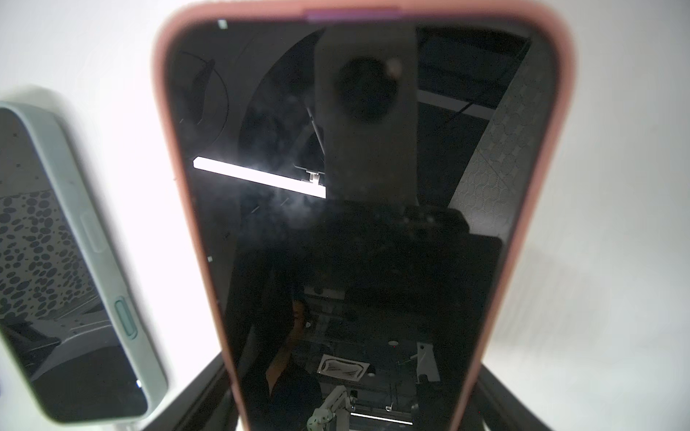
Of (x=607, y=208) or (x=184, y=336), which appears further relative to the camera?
(x=184, y=336)

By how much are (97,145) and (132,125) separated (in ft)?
0.07

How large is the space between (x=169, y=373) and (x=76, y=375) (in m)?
0.05

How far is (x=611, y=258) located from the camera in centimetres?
9.8

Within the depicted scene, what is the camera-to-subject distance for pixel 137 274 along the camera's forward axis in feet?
0.39

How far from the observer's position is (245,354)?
0.08m

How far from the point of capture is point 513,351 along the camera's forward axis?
11.0 cm

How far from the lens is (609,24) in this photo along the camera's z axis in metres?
0.08

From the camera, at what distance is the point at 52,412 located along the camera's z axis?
0.13 metres

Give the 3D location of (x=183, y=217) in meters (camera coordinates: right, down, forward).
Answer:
(-0.073, 0.001, 0.109)

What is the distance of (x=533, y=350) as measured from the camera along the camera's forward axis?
0.11 metres

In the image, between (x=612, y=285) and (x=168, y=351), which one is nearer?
(x=612, y=285)

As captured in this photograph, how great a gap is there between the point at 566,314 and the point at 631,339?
1.07 inches

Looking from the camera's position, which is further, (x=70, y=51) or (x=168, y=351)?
(x=168, y=351)

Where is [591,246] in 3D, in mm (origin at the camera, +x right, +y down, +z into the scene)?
(96, 11, 98)

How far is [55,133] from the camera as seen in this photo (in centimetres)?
10.0

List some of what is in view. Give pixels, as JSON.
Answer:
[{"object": "pink-cased phone", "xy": [354, 222]}]

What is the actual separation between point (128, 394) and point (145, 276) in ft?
0.20
